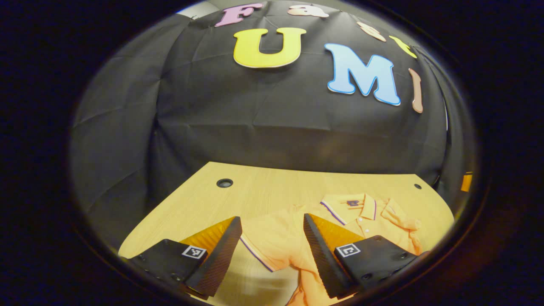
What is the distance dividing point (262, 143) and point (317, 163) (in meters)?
0.243

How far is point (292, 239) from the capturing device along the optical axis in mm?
232

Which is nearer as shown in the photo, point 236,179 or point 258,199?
point 258,199

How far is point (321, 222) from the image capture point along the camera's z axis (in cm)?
11.7

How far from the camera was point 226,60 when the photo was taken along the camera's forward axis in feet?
1.473

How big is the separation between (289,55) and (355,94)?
33.2 centimetres

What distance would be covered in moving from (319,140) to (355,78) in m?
0.345

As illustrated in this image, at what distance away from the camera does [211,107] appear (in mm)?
529

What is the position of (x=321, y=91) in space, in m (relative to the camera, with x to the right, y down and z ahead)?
(0.197, -0.289, 0.450)

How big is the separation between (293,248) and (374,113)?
584 millimetres

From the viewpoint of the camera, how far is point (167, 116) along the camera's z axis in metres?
0.559

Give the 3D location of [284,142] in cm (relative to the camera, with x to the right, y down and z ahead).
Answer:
(4.9, -6.2, 52.9)

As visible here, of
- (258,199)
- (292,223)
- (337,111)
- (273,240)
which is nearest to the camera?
(273,240)

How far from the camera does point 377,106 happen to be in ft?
1.288

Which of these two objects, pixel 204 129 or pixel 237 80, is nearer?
pixel 237 80

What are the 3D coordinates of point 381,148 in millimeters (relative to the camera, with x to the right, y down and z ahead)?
(479, -42, 446)

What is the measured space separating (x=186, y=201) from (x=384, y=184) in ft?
2.345

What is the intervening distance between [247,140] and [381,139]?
57.1cm

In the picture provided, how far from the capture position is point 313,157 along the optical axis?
0.528 metres

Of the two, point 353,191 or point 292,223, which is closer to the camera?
point 292,223

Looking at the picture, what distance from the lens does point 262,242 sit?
8.77 inches

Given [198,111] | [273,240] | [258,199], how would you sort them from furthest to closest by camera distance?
[198,111], [258,199], [273,240]

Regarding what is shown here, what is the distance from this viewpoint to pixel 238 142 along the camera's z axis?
1.836 feet
